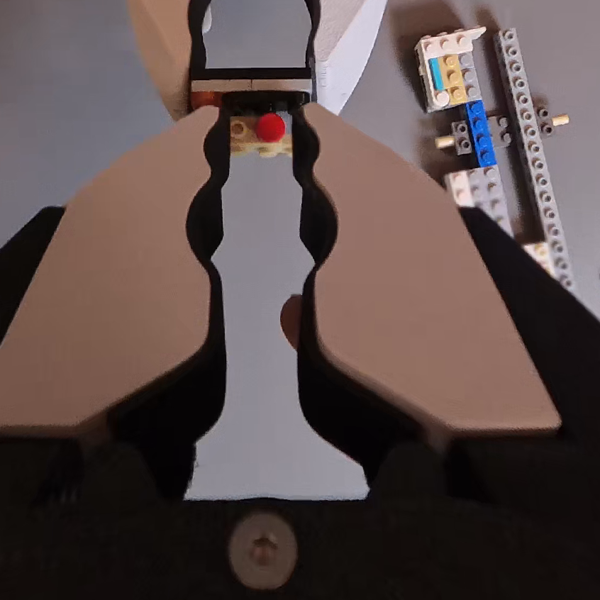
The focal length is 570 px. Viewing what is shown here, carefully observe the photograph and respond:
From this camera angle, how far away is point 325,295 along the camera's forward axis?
8.2cm

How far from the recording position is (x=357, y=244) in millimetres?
89

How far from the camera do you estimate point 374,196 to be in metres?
0.097

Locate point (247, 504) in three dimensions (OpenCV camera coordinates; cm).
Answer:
(-0.5, 1.7, 5.9)

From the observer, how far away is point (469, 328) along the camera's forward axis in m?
0.079

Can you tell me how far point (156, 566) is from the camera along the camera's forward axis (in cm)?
5.6

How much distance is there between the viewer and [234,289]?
298 mm

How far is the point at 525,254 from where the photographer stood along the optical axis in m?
0.089

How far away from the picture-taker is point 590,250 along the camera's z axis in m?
0.295

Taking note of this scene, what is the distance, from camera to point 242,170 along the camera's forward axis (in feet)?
0.943
